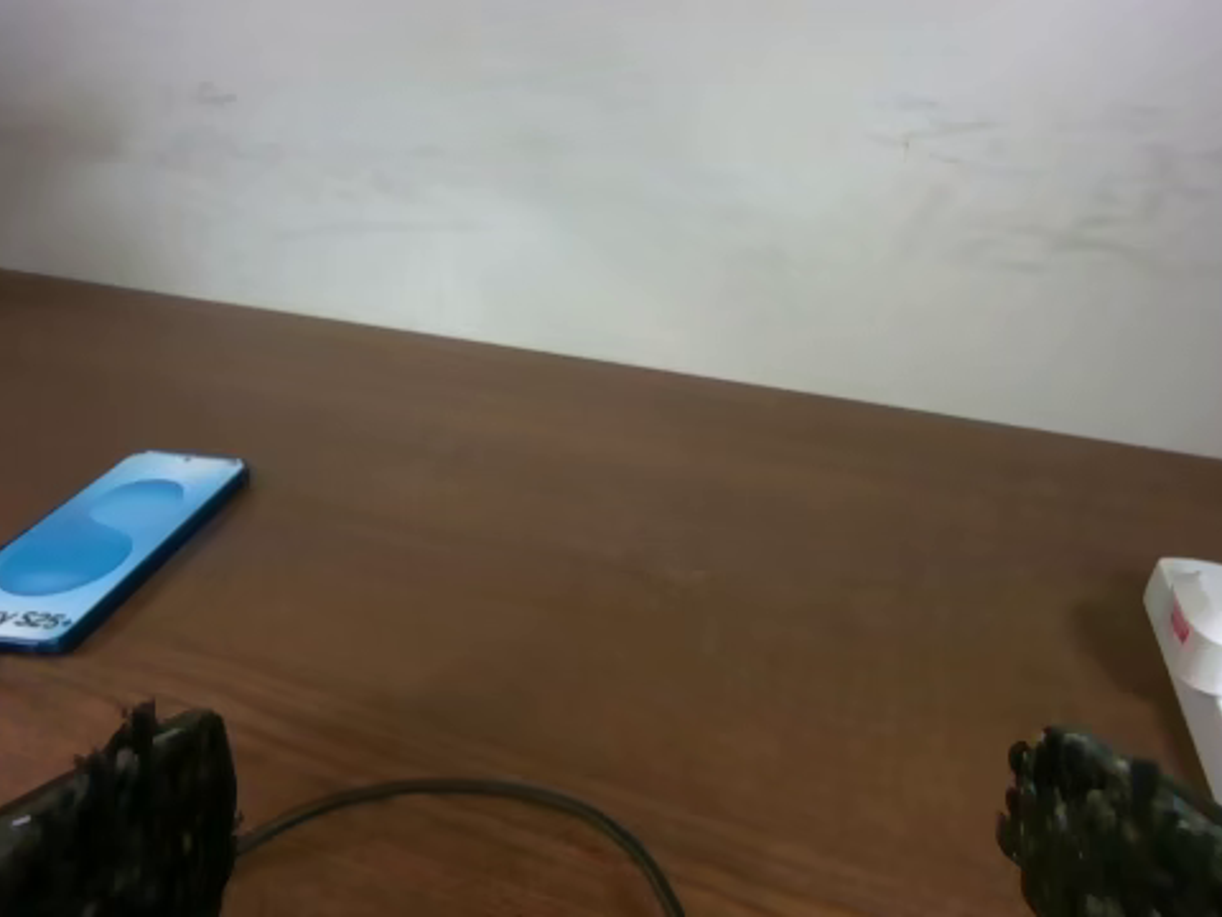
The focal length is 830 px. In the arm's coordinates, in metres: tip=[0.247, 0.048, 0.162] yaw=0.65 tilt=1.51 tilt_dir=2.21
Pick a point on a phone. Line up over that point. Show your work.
Phone: at (42, 594)
Going straight down, the gripper lands: below the image
Gap right in the image ≈ -0.261 m
Gap up in the image ≈ 0.226 m
Image right, in the arm's axes = (cos(yaw), sin(yaw)) = (cos(0.65), sin(0.65)) = (0.796, 0.605)
Image up, in the arm's axes = (-sin(yaw), cos(yaw)) = (-0.605, 0.796)
Move = gap right × image right + gap up × image up = -0.261 × (0.796, 0.605) + 0.226 × (-0.605, 0.796) = (-0.344, 0.022) m
Goal = tip + move = (0.247, 0.048) + (-0.344, 0.022) = (-0.097, 0.070) m
Length of the move = √((-0.344)² + 0.022²) = 0.345 m
Lined up before moving (within 0.02 m)? 0.345 ≥ 0.02, so no
